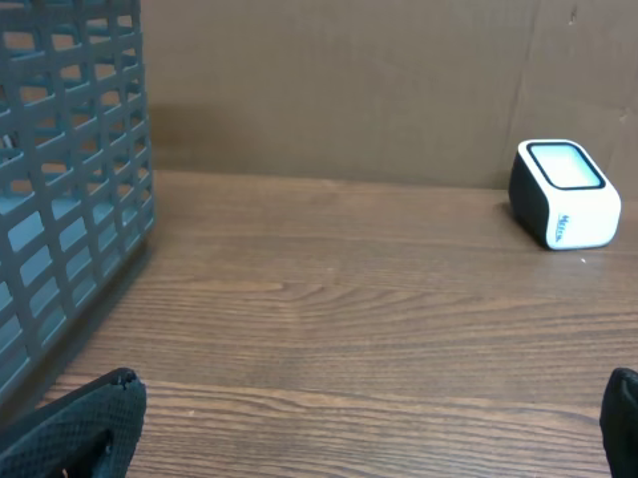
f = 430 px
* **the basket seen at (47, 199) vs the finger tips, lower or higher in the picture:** higher
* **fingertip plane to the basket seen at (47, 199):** 16.1 cm
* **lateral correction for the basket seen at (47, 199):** left: 18.4 cm
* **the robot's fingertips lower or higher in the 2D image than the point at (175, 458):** higher
